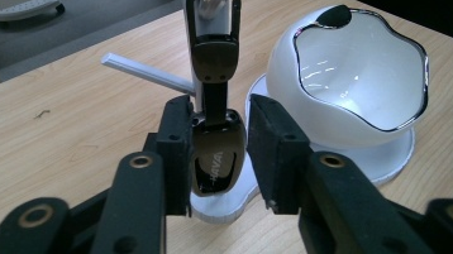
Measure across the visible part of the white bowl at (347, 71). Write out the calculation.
True size ≈ 12.1 cm
Edge pixels: (296, 23), (404, 131)
Apparent size = √((404 - 296)² + (131 - 23)²) = 153 px
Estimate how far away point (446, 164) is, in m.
0.259
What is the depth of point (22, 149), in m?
0.305
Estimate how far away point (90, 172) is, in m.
0.280
